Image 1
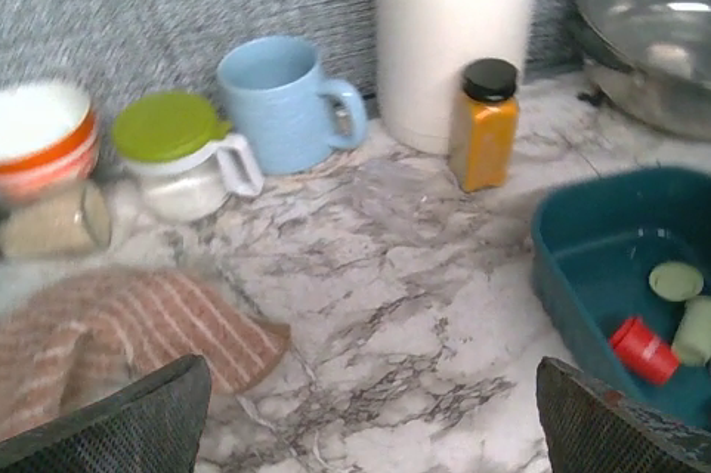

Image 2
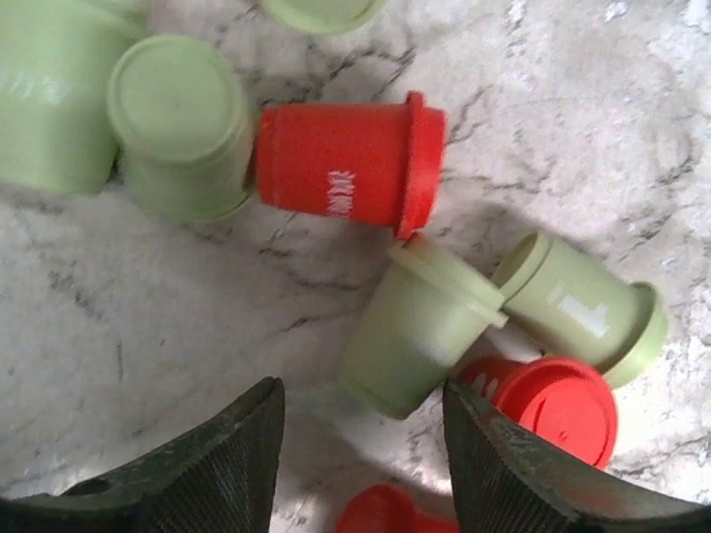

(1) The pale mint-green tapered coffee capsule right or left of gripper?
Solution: right
